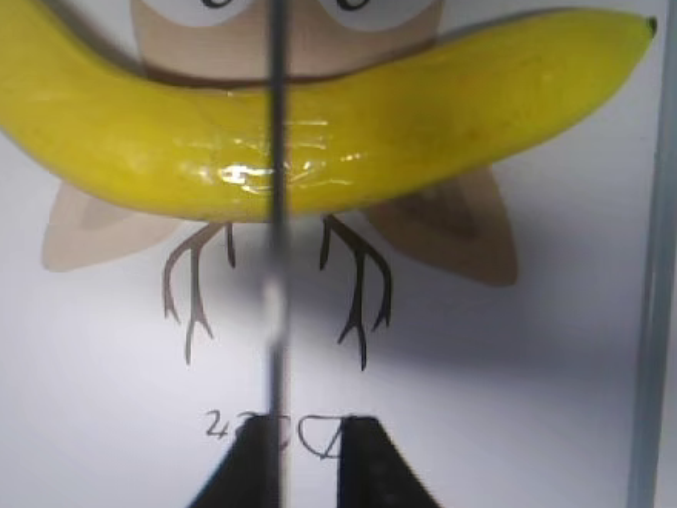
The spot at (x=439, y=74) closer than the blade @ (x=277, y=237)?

Yes

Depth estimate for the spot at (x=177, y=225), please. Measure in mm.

Looks like 223 mm.

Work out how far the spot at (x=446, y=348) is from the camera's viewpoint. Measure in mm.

Roughly 229 mm from the viewpoint.

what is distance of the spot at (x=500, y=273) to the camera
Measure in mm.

Close to 227 mm.

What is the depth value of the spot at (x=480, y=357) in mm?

It's roughly 230 mm from the lens.

